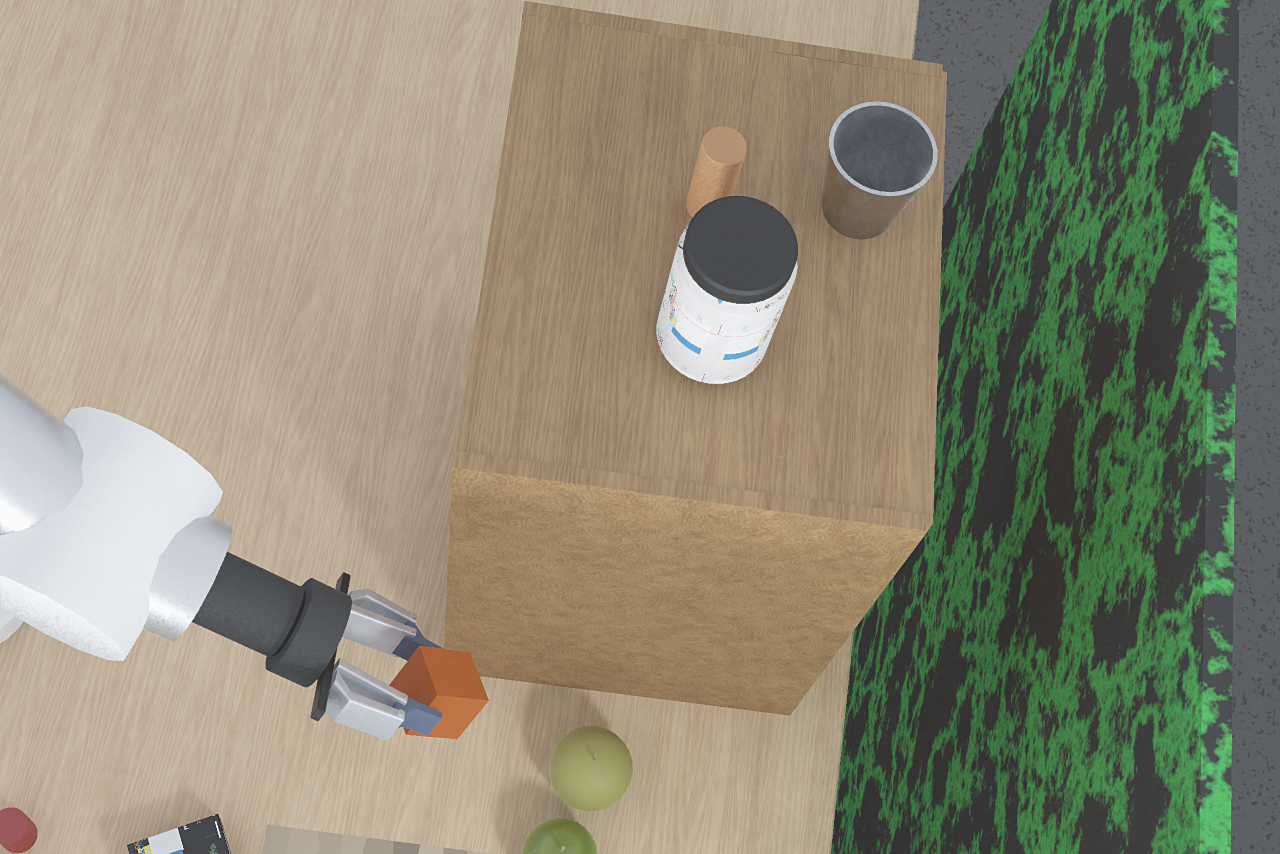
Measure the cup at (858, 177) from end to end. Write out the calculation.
True size ≈ 9.2 cm
Opposite edges: (825, 217), (913, 113)
Size in pixels = sqrt((913 - 825)^2 + (217 - 113)^2) = 136 px
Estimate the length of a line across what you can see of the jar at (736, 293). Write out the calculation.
True size ≈ 7.2 cm
Opposite edges: (672, 267), (781, 311)
Size in pixels = sqrt((781 - 672)^2 + (311 - 267)^2) = 118 px
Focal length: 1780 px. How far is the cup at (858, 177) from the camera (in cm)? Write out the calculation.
Distance = focal length * true size / size in pixels = 1780 * 9.2 / 136 = 120.4 cm
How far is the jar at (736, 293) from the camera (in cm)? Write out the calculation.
Distance = focal length * true size / size in pixels = 1780 * 7.2 / 118 = 108.6 cm
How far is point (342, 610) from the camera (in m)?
1.122
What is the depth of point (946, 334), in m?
2.157
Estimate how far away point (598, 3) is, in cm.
186.7
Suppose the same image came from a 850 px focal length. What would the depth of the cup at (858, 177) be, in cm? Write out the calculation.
Distance = focal length * true size / size in pixels = 850 * 9.2 / 136 = 57.5 cm
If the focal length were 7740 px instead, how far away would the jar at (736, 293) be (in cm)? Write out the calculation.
Distance = focal length * true size / size in pixels = 7740 * 7.2 / 118 = 472.3 cm
